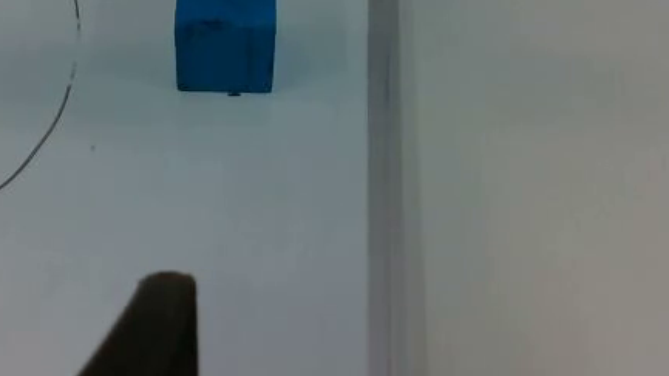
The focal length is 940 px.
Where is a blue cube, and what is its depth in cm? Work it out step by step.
Location: (224, 23)
Edge pixels: (175, 25), (275, 25)
Size in the image = 275 - 175 = 100 px
True size: about 4.8 cm
Depth = focal length * true size / size in the image = 940 * 4.8 / 100 = 45.1 cm
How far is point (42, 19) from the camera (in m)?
0.521
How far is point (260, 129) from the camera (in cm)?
46.7
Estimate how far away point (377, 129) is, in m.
0.469
